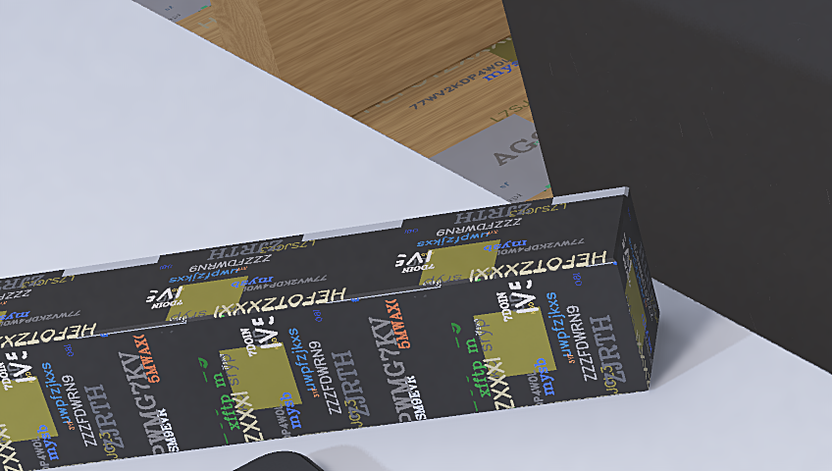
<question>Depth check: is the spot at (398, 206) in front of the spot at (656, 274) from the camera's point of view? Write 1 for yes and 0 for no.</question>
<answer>1</answer>
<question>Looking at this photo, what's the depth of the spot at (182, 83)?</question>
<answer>1.055 m</answer>
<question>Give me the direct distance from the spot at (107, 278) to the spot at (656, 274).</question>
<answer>0.513 m</answer>
